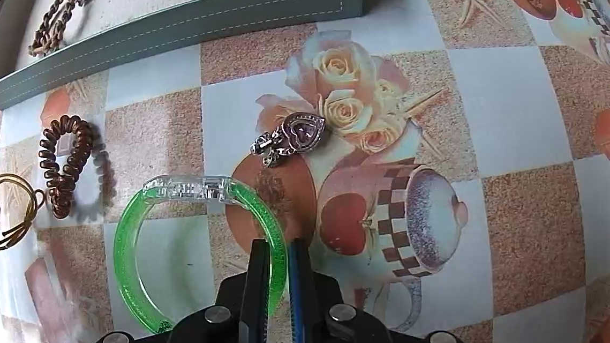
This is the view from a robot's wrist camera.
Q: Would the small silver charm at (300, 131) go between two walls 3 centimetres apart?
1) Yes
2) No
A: 1) Yes
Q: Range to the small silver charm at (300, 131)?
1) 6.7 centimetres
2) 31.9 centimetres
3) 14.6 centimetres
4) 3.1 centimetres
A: 3) 14.6 centimetres
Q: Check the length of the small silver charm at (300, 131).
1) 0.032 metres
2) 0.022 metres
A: 1) 0.032 metres
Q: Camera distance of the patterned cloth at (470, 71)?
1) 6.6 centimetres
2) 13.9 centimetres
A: 2) 13.9 centimetres
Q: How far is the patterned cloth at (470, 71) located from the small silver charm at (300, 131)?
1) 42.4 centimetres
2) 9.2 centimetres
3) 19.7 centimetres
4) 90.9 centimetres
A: 2) 9.2 centimetres
